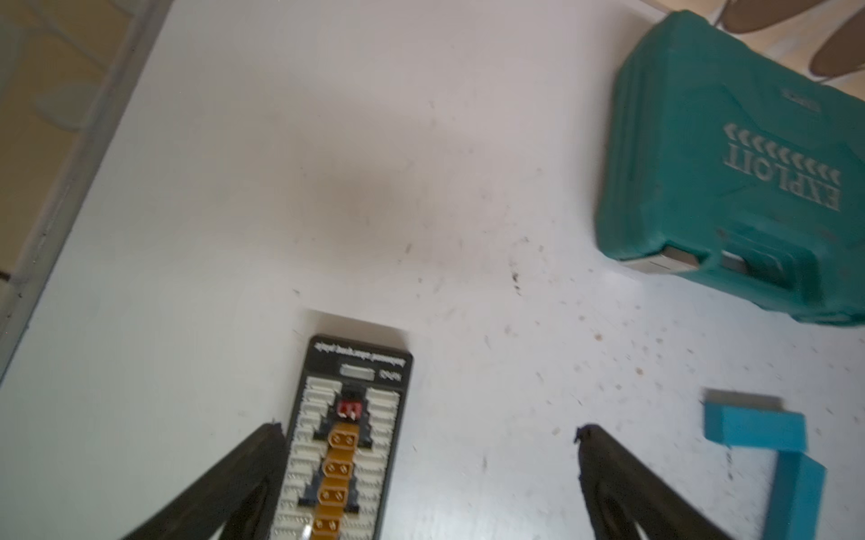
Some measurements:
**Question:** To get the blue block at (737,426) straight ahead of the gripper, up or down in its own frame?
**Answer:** Move down.

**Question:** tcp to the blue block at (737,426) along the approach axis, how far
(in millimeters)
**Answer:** Roughly 104 mm ahead of the tips.

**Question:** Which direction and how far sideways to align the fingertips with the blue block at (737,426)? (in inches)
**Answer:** Estimate: 9.9 in to the right.

